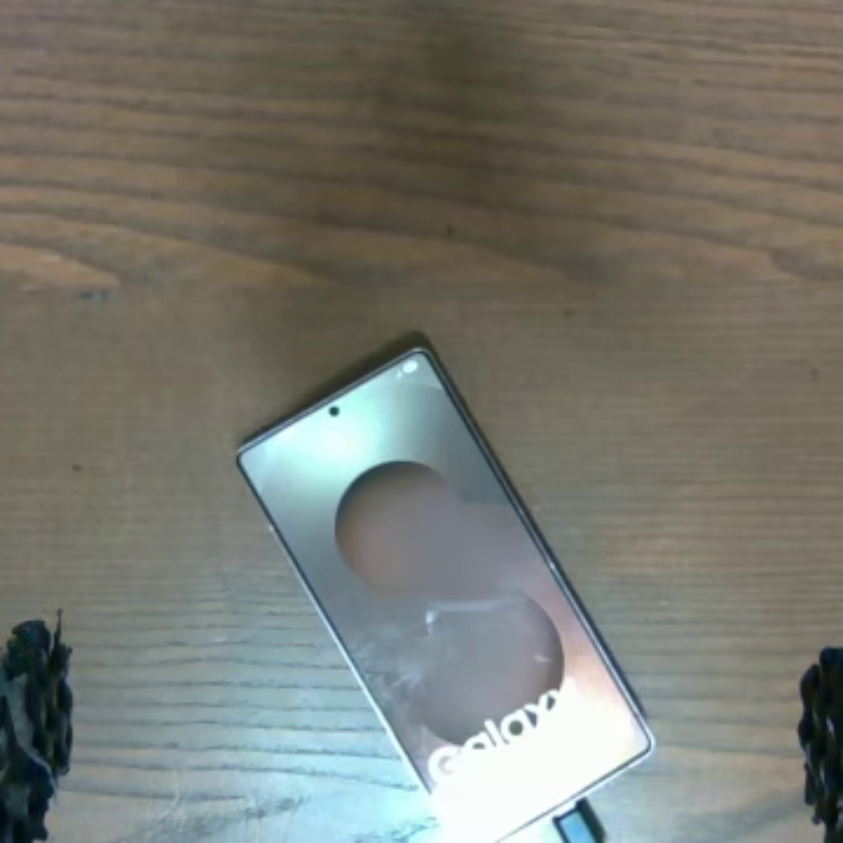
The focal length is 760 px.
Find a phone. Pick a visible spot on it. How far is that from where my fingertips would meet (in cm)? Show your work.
Where the fingertips would meet: at (445, 692), depth ≈ 9.5 cm
Phone: at (417, 551), depth ≈ 26.2 cm
Forward = object depth − fingertip depth = 26.2 − 9.5 = 16.7 cm
Right of the fingertips ≈ -1.1 cm
Down from the fingertips ≈ 1.0 cm
Distance = √(forward² + right² + down²) = √(16.7² + (-1.1)² + 1.0²) = 16.8 cm
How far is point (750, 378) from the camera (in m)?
0.284
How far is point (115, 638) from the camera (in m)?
0.262
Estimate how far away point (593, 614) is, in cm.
27.5
